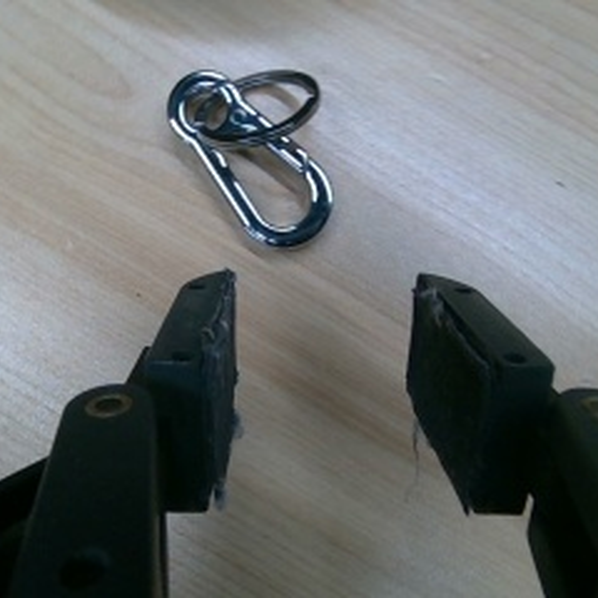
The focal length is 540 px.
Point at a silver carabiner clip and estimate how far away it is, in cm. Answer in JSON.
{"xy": [247, 130], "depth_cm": 13.1}
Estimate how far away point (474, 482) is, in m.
0.08
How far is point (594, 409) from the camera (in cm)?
6.9
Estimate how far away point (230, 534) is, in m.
0.13
